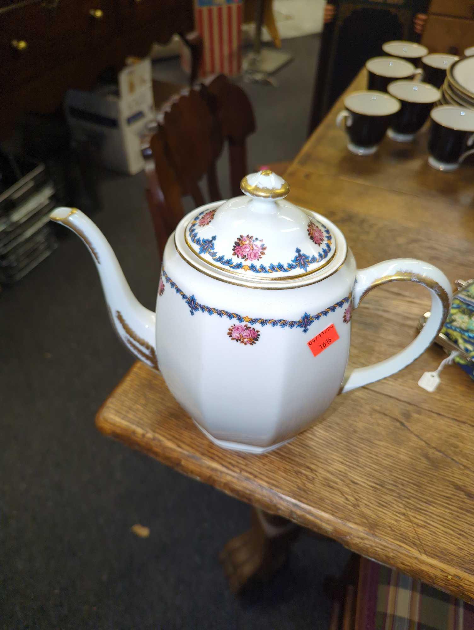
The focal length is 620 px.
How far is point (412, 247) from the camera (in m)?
0.586
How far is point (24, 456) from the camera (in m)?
0.899
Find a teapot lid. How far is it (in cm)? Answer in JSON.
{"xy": [260, 233], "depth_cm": 35.5}
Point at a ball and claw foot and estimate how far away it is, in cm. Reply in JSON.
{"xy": [258, 550], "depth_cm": 68.8}
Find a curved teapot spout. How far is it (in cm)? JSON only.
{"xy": [114, 288], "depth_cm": 41.2}
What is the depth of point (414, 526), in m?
0.383
